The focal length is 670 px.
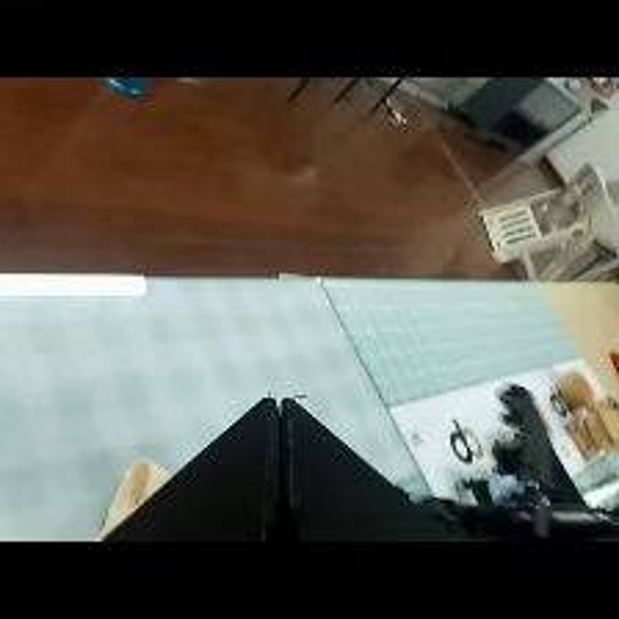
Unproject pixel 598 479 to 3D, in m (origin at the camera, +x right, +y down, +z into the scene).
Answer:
(0.695, 0.358, 1.490)

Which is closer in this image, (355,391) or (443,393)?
(355,391)

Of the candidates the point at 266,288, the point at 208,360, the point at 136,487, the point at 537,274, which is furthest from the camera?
the point at 537,274

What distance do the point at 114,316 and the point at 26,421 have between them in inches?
7.37

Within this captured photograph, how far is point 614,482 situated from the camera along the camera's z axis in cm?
154.3

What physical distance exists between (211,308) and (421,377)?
475mm

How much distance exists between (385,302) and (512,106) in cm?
450.4

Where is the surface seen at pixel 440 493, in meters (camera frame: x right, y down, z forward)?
(0.241, 0.274, 1.050)

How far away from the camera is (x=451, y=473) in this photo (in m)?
1.103

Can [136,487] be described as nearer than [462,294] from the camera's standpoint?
Yes

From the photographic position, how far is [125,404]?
72.2cm

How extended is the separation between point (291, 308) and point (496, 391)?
58.1cm

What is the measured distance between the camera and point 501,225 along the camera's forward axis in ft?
14.991

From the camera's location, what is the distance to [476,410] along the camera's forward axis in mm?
1291

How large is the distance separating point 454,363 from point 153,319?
2.365 ft

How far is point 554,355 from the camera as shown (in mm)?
1766

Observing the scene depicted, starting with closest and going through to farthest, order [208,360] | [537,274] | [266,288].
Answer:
[208,360] < [266,288] < [537,274]

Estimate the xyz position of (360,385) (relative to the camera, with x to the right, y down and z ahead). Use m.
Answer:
(0.115, 0.104, 1.060)

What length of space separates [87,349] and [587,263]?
4518 millimetres

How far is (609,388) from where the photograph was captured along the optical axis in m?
1.929

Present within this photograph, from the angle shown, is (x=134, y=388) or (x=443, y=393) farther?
(x=443, y=393)

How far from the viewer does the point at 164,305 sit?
850 mm

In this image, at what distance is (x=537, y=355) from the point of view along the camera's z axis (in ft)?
5.496
